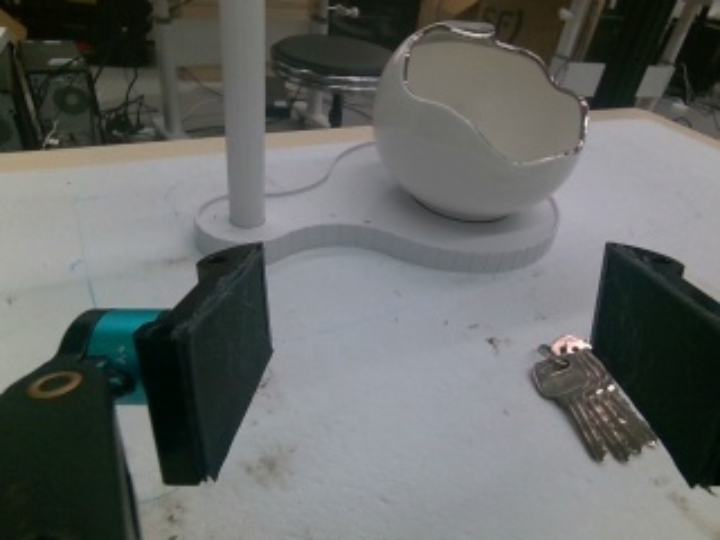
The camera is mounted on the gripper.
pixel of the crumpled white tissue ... Crumpled white tissue not found
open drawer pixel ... Open drawer not visible
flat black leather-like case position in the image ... Not in frame
